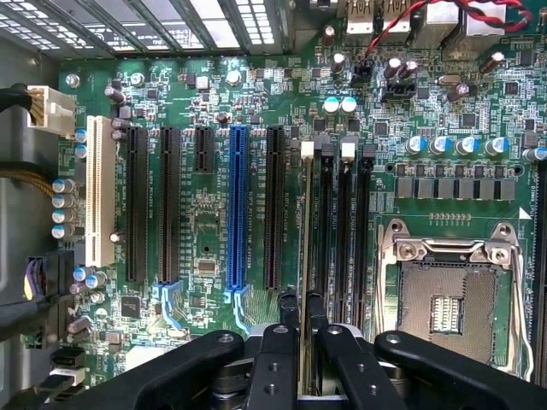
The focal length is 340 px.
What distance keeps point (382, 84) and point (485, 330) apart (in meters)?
0.145

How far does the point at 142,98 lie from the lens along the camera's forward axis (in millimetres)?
200

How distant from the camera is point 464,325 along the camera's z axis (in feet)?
0.593

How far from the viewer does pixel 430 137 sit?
18.2 centimetres

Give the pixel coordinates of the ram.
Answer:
(307,257)

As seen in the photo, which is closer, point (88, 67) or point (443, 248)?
point (443, 248)

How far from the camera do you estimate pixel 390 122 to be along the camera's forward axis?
18.4 centimetres

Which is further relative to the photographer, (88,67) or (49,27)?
(88,67)

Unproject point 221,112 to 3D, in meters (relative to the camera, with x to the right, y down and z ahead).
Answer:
(-0.029, -0.055, 0.192)

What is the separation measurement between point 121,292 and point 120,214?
4.8cm

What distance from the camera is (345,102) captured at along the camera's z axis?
0.586 ft

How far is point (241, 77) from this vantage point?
0.193 metres

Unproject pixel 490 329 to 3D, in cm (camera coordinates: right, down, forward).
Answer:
(11.7, 6.5, 17.9)

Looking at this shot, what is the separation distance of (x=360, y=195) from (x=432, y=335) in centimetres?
8.6

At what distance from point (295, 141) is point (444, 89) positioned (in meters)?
0.085

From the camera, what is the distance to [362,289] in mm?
185

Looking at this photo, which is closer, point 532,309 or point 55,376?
point 532,309

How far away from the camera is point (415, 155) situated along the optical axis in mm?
183
